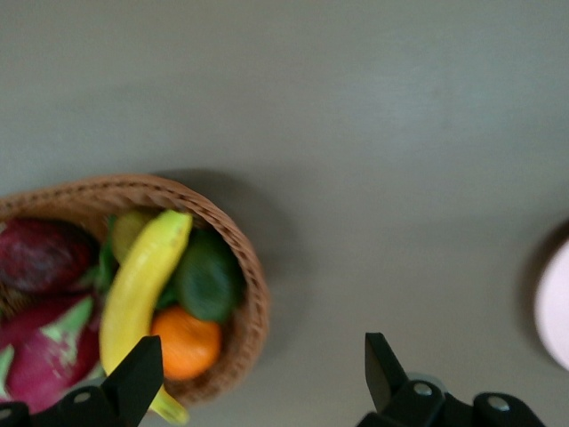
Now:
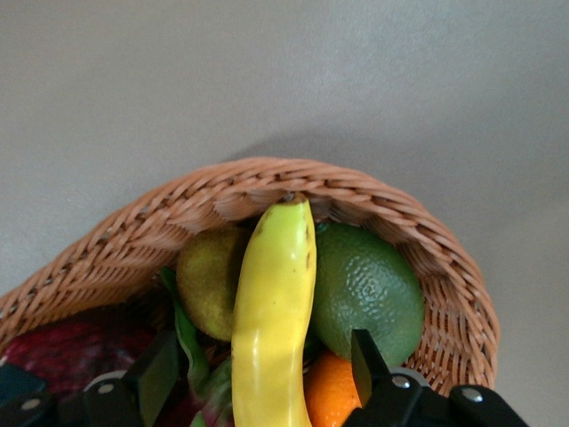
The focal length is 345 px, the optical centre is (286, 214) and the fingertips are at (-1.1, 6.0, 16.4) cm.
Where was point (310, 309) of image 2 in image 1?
[170, 270]
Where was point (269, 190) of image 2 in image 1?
[178, 201]
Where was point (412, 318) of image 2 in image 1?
[225, 300]
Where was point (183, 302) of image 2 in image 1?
[112, 238]
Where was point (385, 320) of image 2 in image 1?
[207, 294]
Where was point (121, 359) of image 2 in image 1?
[65, 254]
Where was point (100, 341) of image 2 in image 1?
[58, 239]
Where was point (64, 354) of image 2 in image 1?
[36, 238]
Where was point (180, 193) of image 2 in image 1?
[131, 183]
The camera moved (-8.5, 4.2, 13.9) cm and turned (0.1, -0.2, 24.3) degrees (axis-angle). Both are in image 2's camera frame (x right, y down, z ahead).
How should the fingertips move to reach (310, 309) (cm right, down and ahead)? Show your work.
Match in image 1: (170, 270)
Lens distortion: small
With the camera's turn undone = (170, 270) rotated by (-0.1, 0.2, -24.3) degrees = (205, 313)
Shift in x = 205 - 310 = -105 px
Pixels from centre = 205 - 286 = -81 px
Depth = (focal length * move right - pixels from centre * move ahead) / shift = (345 * (-8.5) - (-81) * 13.9) / (-105) = (-2932.5 - (-1125.9)) / (-105) = -1806.6 / (-105) = 17.2 cm
Right of the camera = (x - centre x) * depth / focal length = (310 - 286) * 17.2 / 345 = 1.2 cm
Down from the camera = (y - centre y) * depth / focal length = (309 - 214) * 17.2 / 345 = 4.7 cm
From the fingertips = (right, down, depth) - fingertips = (1.2, 4.7, 17.2) - (-1.1, 6.0, 16.4) = (2.3, -1.3, 0.8) cm
Would closing now pinch that exact spot? maybe
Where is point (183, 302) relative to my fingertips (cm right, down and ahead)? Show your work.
Match in image 1: (112, 238)
Lens distortion: small
With the camera's turn undone = (112, 238) rotated by (-0.1, 0.2, -24.3) degrees = (139, 308)
Shift in x = 139 - 183 = -44 px
Pixels from centre = 139 - 286 = -147 px
Depth = (focal length * move right - pixels from centre * move ahead) / shift = (345 * (-8.5) - (-147) * 13.9) / (-44) = (-2932.5 - (-2043.3)) / (-44) = -889.2 / (-44) = 20.2 cm
Right of the camera = (x - centre x) * depth / focal length = (183 - 286) * 20.2 / 345 = -6.0 cm
Down from the camera = (y - centre y) * depth / focal length = (302 - 214) * 20.2 / 345 = 5.2 cm
From the fingertips = (right, down, depth) - fingertips = (-6.0, 5.2, 20.2) - (-1.1, 6.0, 16.4) = (-4.9, -0.8, 3.8) cm
Would closing now pinch that exact spot? no
